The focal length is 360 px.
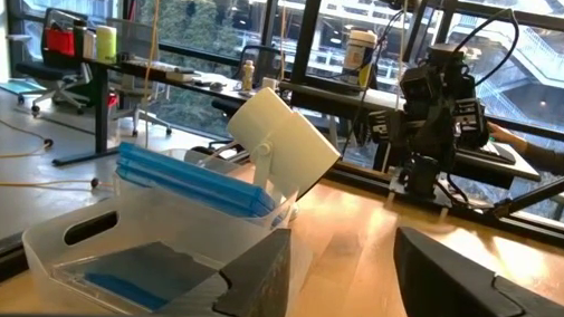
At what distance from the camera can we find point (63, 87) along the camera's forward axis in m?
3.726

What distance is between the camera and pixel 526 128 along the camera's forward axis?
2.941 meters

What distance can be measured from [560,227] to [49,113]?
13.931 feet

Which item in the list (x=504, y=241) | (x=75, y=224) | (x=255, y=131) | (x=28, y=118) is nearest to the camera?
(x=75, y=224)

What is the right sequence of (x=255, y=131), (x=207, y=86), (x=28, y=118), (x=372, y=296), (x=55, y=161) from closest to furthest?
(x=372, y=296) < (x=255, y=131) < (x=207, y=86) < (x=55, y=161) < (x=28, y=118)

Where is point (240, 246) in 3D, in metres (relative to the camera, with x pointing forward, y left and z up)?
(0.372, 0.042, -0.091)

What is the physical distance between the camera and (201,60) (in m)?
3.656

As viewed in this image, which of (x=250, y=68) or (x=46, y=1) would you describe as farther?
(x=46, y=1)

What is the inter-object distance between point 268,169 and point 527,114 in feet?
10.480

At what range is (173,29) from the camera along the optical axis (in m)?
3.703

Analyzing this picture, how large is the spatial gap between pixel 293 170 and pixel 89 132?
3469 millimetres

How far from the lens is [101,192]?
241.7 cm

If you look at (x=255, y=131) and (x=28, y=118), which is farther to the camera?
(x=28, y=118)

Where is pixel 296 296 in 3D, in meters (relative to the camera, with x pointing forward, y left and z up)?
(0.393, -0.016, -0.153)

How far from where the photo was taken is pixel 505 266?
55.4 centimetres

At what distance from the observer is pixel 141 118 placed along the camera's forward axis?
374.4 centimetres

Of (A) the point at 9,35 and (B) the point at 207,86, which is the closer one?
(B) the point at 207,86

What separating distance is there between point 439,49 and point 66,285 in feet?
1.994

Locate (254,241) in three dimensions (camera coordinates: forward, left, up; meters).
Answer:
(0.366, 0.028, -0.085)

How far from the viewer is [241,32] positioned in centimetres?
355.7

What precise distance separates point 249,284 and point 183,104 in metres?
3.729

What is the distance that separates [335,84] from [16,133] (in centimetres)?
302.3

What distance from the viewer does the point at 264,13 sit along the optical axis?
347.9cm
